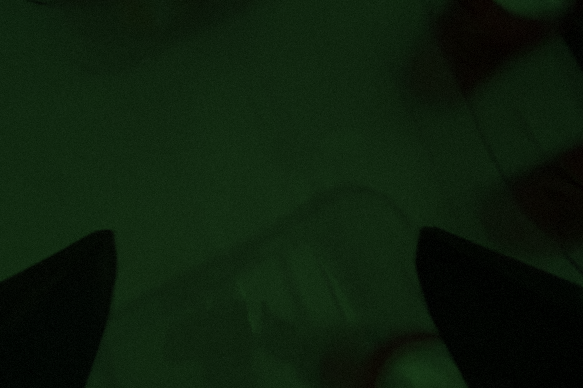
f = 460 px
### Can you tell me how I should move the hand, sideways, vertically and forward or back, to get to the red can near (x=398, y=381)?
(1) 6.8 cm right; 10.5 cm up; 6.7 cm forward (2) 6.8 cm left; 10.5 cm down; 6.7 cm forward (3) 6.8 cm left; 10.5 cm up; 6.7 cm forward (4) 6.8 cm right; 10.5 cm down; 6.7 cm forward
(4) 6.8 cm right; 10.5 cm down; 6.7 cm forward

